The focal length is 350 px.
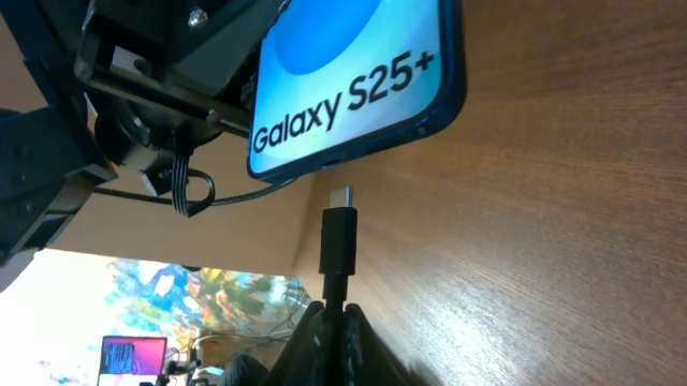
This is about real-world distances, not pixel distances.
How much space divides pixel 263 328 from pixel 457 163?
2.549m

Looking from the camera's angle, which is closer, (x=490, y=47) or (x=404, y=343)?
(x=490, y=47)

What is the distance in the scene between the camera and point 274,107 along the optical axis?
0.113m

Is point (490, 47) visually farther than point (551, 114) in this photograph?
Yes

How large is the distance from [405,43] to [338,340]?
69 mm

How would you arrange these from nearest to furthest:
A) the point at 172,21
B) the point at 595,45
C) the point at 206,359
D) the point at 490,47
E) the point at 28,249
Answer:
the point at 172,21 < the point at 28,249 < the point at 595,45 < the point at 490,47 < the point at 206,359

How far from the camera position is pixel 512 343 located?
0.281 metres

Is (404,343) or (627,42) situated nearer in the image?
(627,42)

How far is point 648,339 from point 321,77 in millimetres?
246

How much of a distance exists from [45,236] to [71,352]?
262.8cm

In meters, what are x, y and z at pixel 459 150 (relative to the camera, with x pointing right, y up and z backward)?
(0.130, 0.045, -0.381)

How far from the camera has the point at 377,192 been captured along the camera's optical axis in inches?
20.70

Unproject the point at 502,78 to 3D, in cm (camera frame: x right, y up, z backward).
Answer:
(16.1, 11.3, -34.5)

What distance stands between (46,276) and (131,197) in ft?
6.839

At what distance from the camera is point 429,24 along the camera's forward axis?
7.4 cm

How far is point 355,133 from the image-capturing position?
3.26 inches

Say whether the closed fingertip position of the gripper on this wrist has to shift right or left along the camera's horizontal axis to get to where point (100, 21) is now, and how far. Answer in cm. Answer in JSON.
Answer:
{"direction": "left", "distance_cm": 9.3}

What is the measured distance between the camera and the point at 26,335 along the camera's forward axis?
2066 mm

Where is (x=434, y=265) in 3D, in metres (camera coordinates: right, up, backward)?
(0.103, -0.081, -0.384)

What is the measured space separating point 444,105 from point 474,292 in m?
0.299

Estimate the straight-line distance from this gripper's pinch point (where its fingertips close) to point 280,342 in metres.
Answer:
2.691

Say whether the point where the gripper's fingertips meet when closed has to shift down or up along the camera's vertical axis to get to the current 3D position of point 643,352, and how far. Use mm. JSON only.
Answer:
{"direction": "down", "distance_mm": 60}

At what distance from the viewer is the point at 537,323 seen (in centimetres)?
26.6

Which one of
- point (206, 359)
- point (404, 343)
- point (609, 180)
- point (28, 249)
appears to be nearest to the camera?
point (28, 249)

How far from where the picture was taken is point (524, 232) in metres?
0.291

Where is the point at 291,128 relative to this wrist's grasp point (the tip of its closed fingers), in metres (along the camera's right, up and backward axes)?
(-0.014, 0.054, -0.009)

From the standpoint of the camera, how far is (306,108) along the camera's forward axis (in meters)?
0.100
